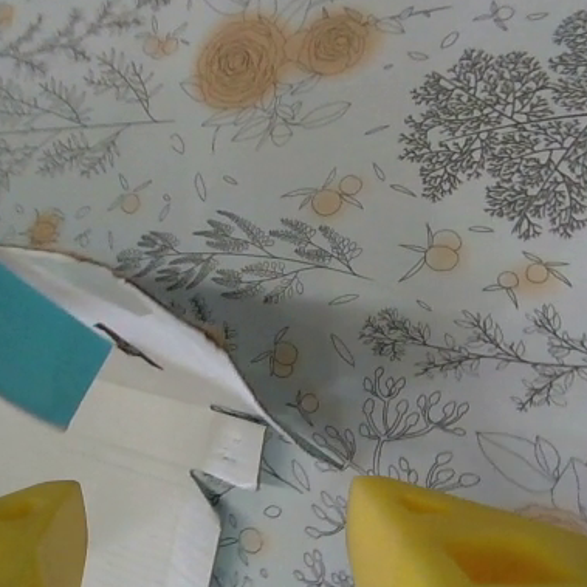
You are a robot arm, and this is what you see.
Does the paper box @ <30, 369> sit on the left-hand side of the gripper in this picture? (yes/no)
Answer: Yes
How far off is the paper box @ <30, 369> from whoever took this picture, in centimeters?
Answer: 12.8 cm
